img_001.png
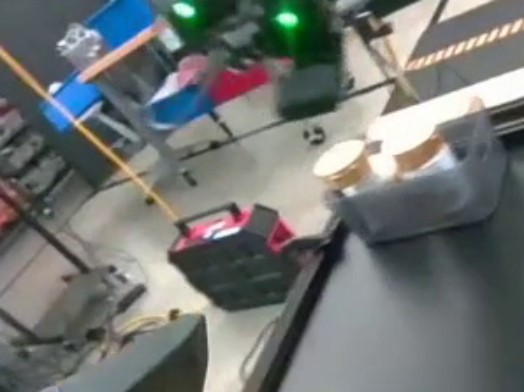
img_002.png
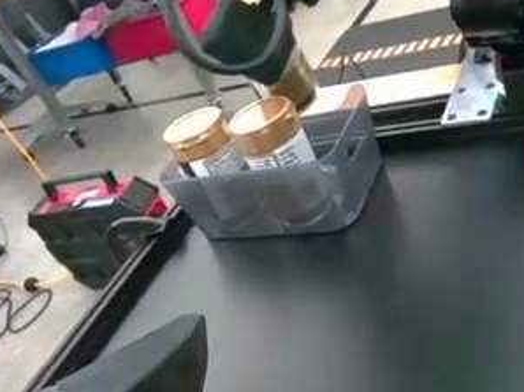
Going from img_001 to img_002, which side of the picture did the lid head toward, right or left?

left

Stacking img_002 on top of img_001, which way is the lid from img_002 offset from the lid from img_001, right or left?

left

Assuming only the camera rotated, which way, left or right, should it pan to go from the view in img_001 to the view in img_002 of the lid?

right

